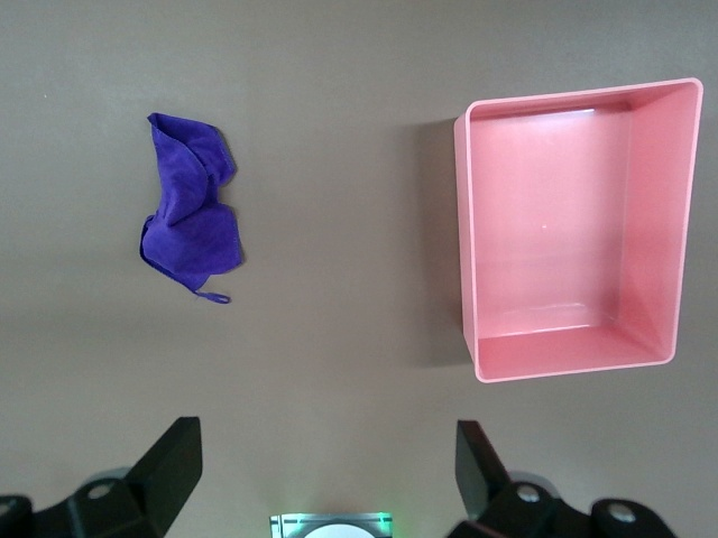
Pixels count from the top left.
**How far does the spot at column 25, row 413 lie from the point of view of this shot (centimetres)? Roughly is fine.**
64 cm

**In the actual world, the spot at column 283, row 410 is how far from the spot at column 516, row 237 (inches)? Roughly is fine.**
16 in

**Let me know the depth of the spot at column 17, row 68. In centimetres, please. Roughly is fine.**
51 cm

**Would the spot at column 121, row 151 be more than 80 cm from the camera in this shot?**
no

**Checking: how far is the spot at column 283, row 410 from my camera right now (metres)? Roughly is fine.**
0.64 m

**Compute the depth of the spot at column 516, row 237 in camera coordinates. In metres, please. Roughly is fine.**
0.57 m

